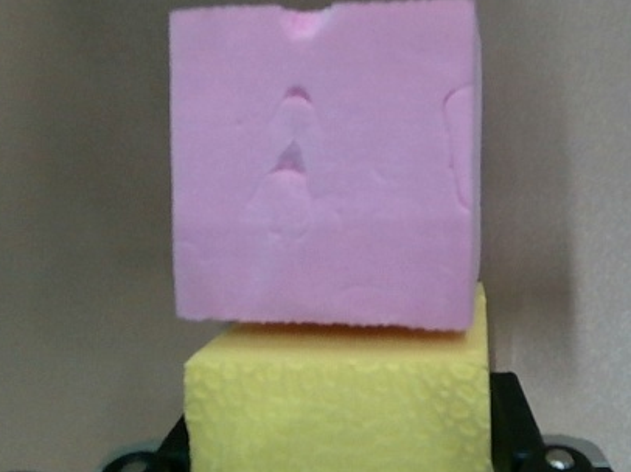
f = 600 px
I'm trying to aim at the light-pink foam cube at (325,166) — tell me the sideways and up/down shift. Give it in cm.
0.4 cm to the left; 6.7 cm up
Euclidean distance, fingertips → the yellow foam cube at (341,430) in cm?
5.5 cm
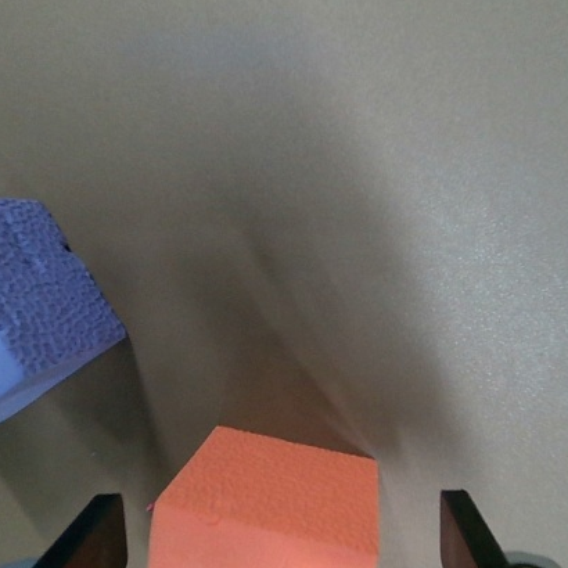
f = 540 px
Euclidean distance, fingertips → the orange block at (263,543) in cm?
3.4 cm
